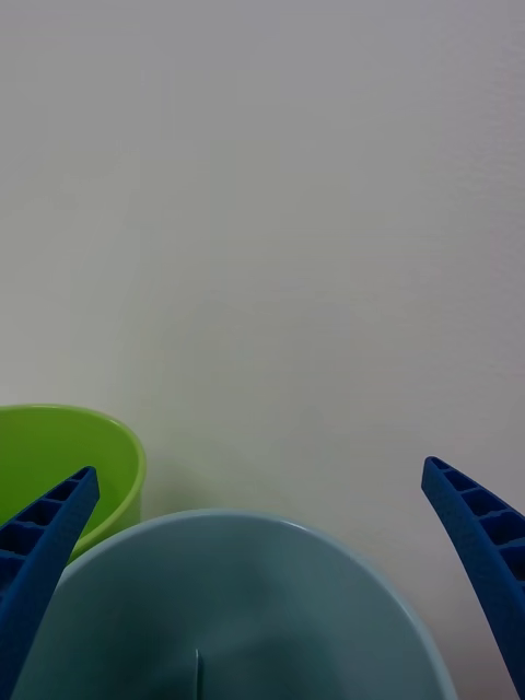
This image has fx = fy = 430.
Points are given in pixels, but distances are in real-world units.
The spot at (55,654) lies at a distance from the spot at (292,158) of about 11.0 inches.
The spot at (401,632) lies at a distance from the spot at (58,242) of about 15.9 inches.
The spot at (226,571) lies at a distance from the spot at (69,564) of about 3.3 inches.
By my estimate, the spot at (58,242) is 15.9 inches from the camera.
